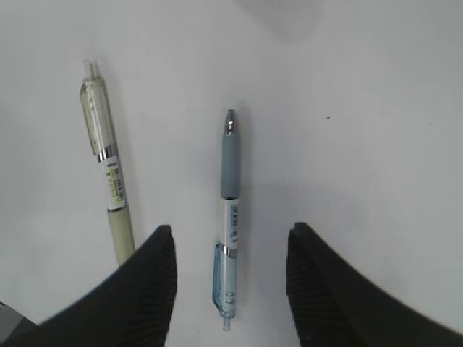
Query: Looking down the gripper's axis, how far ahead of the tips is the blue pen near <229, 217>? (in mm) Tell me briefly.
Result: Something like 90 millimeters.
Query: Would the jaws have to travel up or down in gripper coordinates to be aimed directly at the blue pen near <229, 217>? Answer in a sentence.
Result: Move down.
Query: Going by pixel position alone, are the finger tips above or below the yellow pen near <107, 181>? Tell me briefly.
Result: The finger tips appear below the yellow pen near <107, 181> in the image.
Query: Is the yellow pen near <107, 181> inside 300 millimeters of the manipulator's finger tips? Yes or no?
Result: yes
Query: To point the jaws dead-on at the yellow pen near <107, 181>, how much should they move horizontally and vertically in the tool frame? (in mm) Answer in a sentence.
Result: It's 76 millimeters left and 33 millimeters down.
